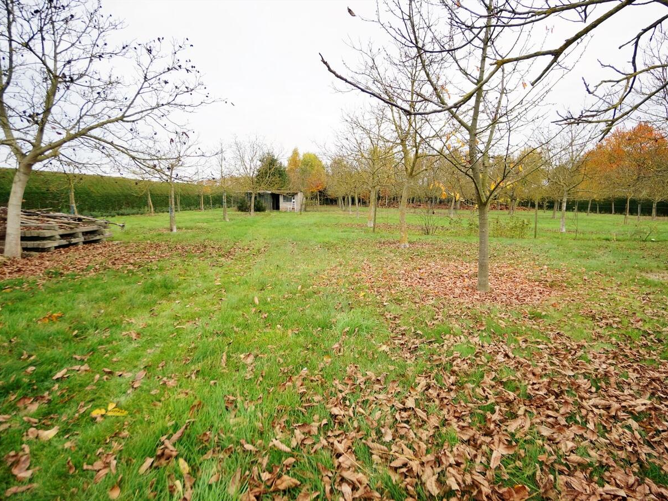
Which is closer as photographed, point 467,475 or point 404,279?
point 467,475

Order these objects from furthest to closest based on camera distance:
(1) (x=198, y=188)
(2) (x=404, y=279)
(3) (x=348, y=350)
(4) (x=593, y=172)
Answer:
(1) (x=198, y=188) → (4) (x=593, y=172) → (2) (x=404, y=279) → (3) (x=348, y=350)

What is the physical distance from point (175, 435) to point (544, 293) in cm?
721

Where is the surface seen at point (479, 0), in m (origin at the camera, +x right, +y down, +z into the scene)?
(1.88, -3.21, 3.64)

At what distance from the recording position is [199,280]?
23.8ft

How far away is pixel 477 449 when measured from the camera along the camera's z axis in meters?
2.42

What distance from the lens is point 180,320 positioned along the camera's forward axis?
5.06m

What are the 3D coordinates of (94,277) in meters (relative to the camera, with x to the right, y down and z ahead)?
(-5.56, 0.63, 7.12)

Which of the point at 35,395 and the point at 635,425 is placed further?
the point at 35,395

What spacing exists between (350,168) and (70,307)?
22.3 metres

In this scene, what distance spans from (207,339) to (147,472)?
2.09 metres

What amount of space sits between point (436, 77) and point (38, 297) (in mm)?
9296

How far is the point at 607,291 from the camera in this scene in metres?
6.30

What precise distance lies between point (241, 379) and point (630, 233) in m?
23.8

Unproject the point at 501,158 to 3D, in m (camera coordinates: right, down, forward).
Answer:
(3.12, -1.71, 5.23)

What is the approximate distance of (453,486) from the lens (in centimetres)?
208

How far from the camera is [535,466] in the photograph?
87.9 inches

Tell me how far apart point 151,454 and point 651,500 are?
3.76 m

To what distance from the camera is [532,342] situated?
4198mm

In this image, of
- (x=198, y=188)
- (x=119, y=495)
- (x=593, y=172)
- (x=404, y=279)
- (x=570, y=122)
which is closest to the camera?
(x=119, y=495)

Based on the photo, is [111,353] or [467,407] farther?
[111,353]

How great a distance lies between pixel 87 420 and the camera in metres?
2.87

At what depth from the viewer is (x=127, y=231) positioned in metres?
16.7
